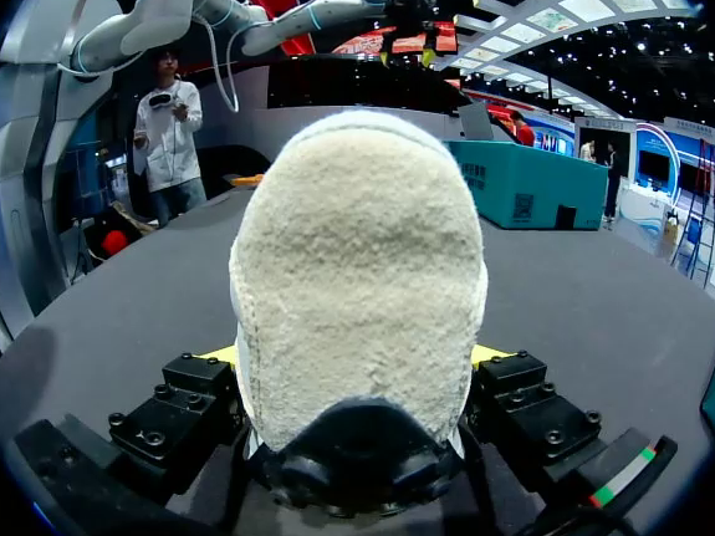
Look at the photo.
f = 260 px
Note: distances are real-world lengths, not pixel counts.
Q: need distance pixel (507,322) to pixel (193,240)
A: ~39.7 cm
Q: need distance pixel (449,274) to pixel (466,443)
A: ~6.1 cm
Q: need distance pixel (259,202) to pixel (534,251)
A: ~35.7 cm
Q: Pixel (259,202) or pixel (494,70): which one is farther away from the camera?
A: Pixel (494,70)
Q: Pixel (466,443) and pixel (534,251): how much farther off is the second one?
A: ~23.0 cm
Q: How far does the camera sit from pixel (449,274)?
A: ~6.2 cm
